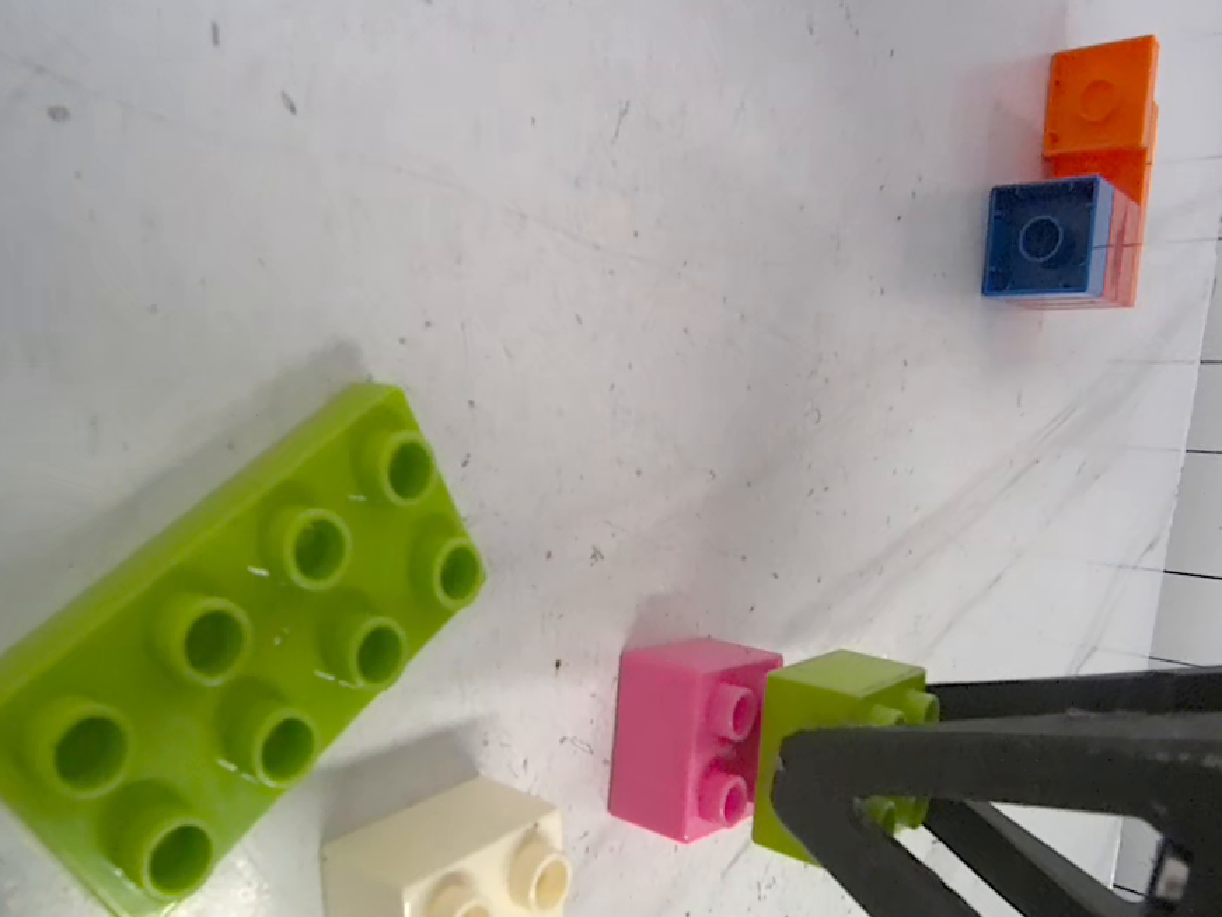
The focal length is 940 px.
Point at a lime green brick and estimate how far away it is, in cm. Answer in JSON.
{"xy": [146, 721], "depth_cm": 10.3}
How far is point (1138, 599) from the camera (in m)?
0.598
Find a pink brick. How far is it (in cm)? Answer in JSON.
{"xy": [688, 686], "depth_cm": 17.9}
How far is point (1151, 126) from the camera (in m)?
0.319
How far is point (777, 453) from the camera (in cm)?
22.1
